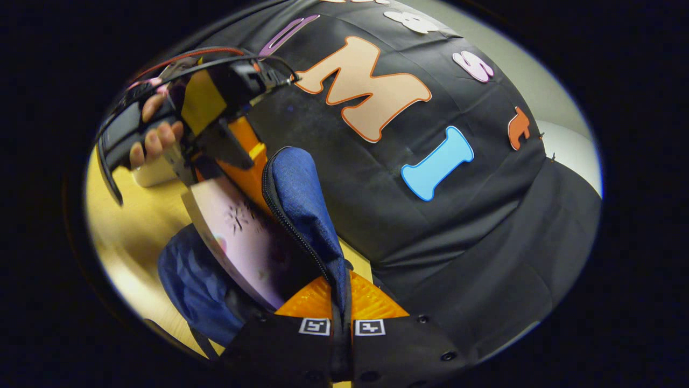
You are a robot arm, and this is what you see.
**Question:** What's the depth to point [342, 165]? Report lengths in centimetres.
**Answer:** 52.6

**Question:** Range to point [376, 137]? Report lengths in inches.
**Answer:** 18.9

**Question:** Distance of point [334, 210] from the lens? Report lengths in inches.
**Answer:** 23.4

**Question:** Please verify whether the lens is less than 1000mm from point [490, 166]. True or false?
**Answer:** true

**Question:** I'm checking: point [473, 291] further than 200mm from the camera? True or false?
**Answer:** true

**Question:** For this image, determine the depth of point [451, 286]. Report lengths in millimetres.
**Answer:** 566

